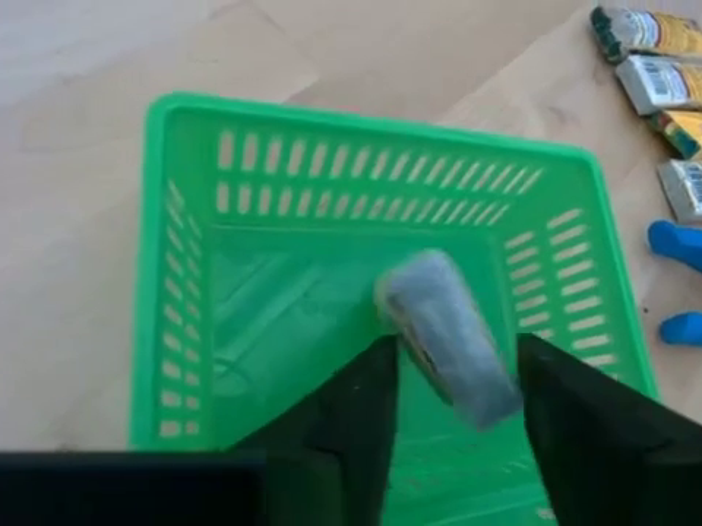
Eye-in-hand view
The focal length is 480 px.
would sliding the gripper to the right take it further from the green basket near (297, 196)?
Yes
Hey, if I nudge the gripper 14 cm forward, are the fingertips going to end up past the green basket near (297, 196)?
Yes
